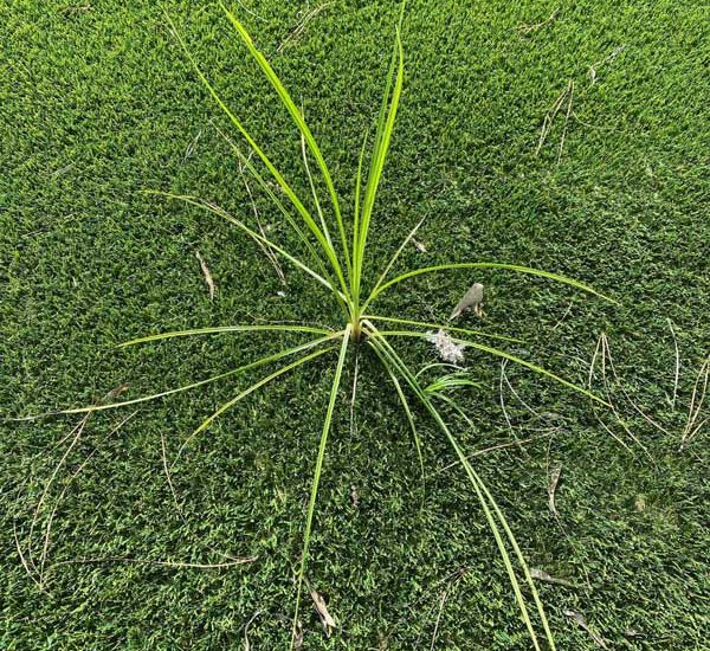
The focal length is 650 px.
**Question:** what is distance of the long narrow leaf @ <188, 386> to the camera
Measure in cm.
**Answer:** 50.6

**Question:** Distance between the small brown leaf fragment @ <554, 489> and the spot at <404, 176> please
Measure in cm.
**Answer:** 30.8

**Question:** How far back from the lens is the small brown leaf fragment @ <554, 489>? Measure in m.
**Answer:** 0.496

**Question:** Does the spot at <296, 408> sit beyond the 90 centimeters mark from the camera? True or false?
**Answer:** false

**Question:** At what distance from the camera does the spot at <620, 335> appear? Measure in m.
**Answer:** 0.552

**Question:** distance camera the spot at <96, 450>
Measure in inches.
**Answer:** 19.9

